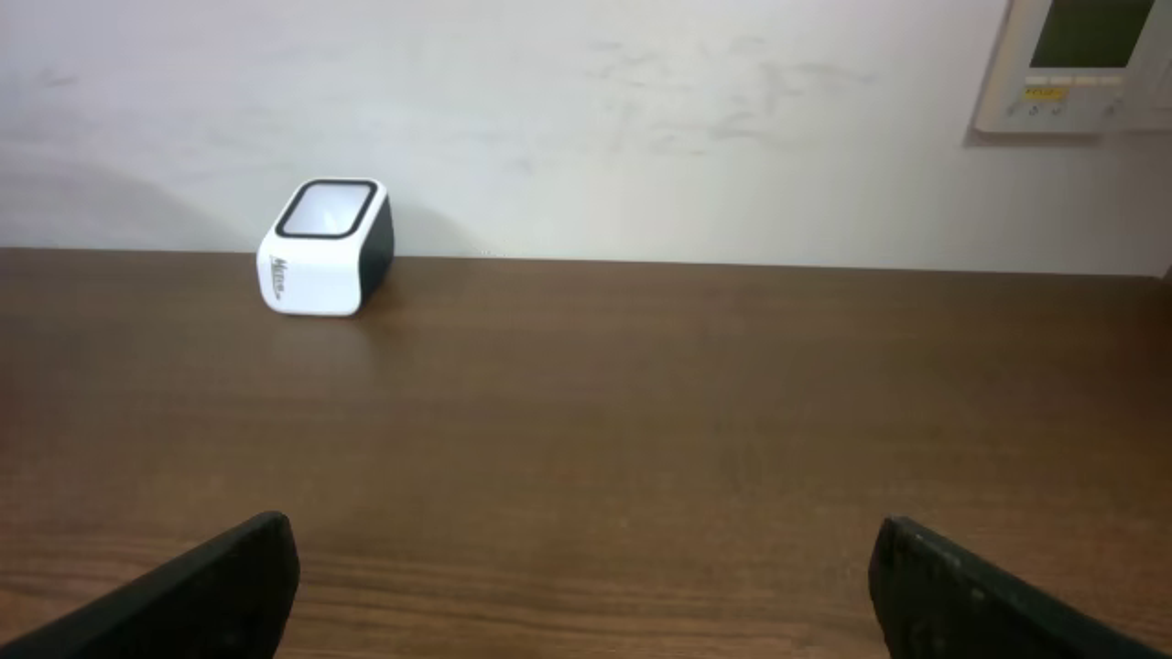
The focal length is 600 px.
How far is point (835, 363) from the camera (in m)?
0.46
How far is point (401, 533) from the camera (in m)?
0.31
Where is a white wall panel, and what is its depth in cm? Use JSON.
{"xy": [1081, 64], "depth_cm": 51.1}
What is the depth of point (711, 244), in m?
0.62
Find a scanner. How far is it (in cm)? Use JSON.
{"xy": [326, 248], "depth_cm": 49.7}
